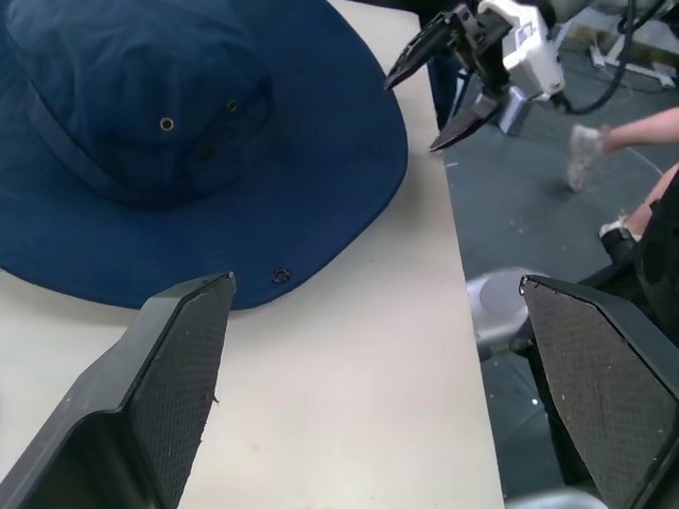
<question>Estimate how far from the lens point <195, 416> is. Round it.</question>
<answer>8 cm</answer>
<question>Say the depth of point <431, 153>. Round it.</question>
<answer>40 cm</answer>
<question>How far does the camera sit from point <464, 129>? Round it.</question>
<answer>36 cm</answer>
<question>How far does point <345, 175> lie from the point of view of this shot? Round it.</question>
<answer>31 cm</answer>
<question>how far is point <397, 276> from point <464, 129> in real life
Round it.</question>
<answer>15 cm</answer>
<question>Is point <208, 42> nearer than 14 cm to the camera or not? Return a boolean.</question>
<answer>False</answer>
